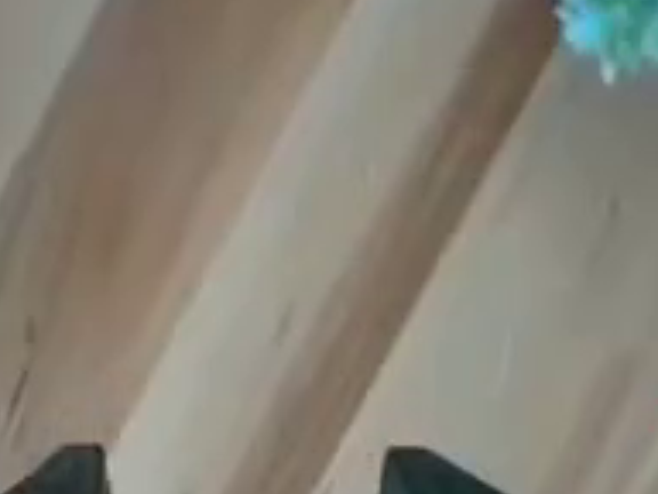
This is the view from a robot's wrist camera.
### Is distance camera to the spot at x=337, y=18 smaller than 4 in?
nope

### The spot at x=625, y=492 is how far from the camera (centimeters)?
26.7 cm

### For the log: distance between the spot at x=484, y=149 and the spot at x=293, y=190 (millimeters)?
43 mm

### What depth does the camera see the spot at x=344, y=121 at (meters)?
0.231 m

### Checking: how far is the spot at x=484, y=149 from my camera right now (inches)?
9.6 in

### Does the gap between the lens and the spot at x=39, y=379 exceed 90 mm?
yep

